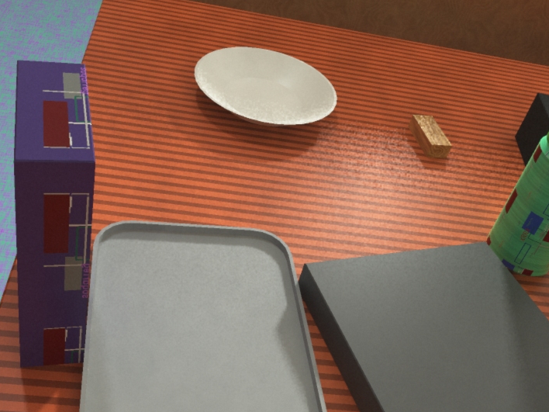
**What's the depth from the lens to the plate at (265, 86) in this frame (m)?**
0.787

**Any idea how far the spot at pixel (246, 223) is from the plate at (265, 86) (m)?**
0.238

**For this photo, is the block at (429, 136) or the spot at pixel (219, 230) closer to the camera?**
spot at pixel (219, 230)

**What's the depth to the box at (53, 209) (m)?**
0.369

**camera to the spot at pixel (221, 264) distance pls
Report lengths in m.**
0.555

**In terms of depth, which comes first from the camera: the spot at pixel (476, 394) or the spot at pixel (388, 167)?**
spot at pixel (476, 394)

